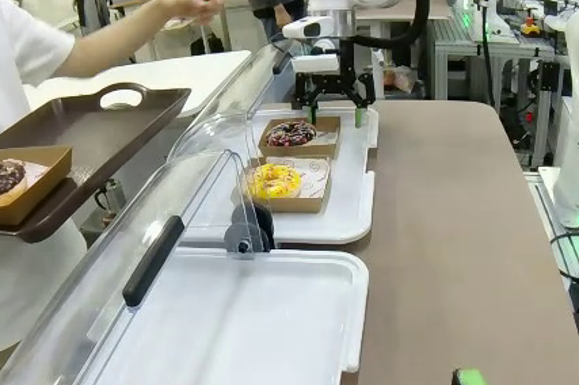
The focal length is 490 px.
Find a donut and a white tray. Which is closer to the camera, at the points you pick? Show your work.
Donut: pixel (296, 133), depth ≈ 86.8 cm
White tray: pixel (256, 374), depth ≈ 49.4 cm
Depths: 49.4 < 86.8
Answer: white tray
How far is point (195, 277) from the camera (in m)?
0.625
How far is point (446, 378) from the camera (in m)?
0.464
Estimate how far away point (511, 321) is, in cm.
50.6
